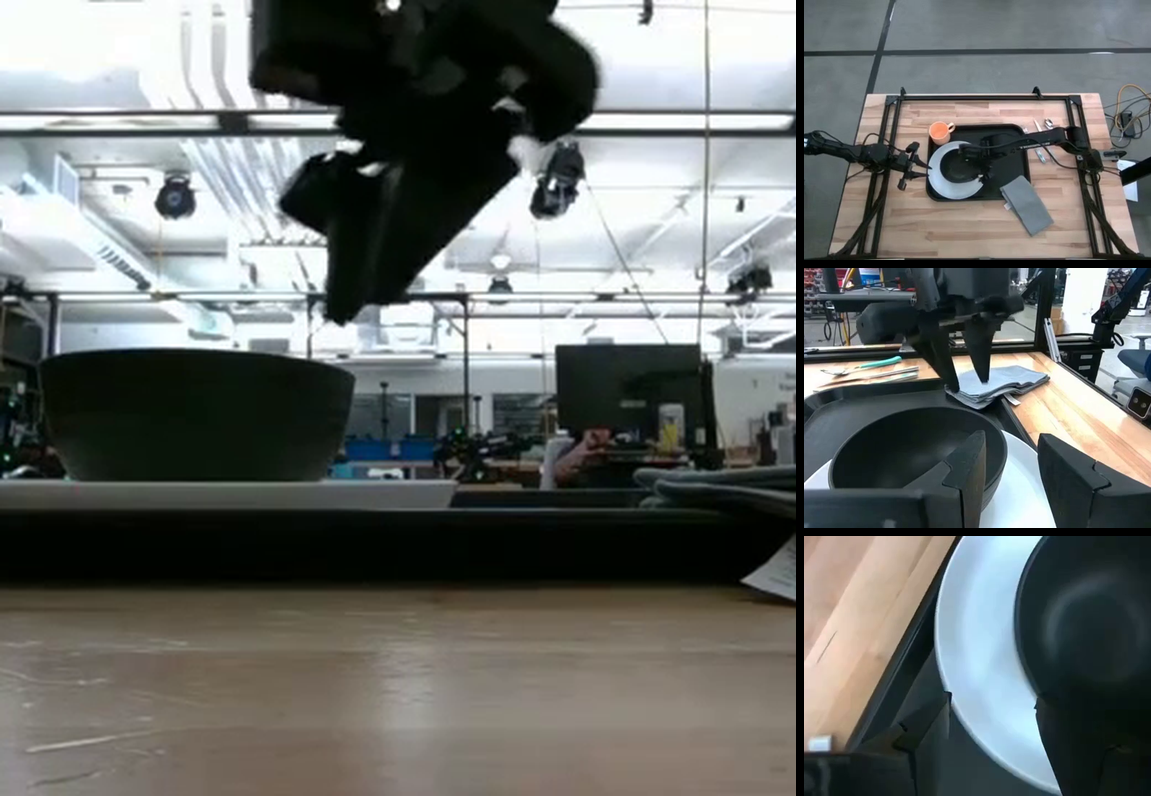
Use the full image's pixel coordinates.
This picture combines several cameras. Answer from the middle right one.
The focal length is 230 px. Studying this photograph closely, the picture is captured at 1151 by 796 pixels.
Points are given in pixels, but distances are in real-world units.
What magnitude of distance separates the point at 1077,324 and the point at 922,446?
152.66 inches

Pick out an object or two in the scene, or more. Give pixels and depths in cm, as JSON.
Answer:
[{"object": "bowl", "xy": [903, 449], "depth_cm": 28.6}]

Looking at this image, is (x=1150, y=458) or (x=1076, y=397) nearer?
(x=1150, y=458)

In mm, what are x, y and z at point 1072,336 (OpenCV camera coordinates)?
(340, -220, 814)

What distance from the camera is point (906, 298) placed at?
976 millimetres

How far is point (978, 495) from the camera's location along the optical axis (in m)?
0.080

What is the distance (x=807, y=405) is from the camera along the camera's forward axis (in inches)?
17.29

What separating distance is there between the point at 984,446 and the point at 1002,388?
37.5cm

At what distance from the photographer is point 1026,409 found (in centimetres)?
43.5

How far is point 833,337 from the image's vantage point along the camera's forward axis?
373.3 cm

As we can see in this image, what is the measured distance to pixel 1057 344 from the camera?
687 mm

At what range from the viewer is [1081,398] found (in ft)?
1.548

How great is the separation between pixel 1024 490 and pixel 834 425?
33.6 centimetres

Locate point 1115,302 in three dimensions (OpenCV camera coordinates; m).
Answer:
(0.418, -0.288, 0.682)

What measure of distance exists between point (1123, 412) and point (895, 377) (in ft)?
1.630

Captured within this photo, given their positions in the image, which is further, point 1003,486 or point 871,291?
point 871,291

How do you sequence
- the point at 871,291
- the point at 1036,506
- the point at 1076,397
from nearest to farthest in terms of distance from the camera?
1. the point at 1036,506
2. the point at 1076,397
3. the point at 871,291

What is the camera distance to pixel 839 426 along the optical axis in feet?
1.331
